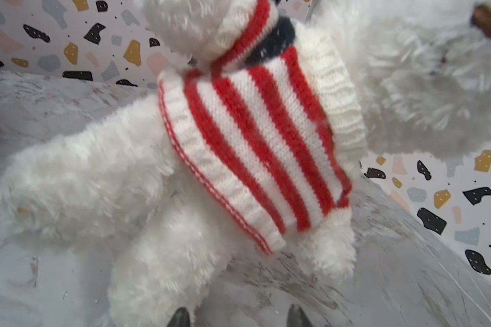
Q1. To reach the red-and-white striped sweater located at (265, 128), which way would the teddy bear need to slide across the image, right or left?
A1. left

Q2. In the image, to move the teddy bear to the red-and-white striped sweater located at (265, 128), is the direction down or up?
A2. down

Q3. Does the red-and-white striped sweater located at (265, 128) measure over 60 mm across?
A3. yep

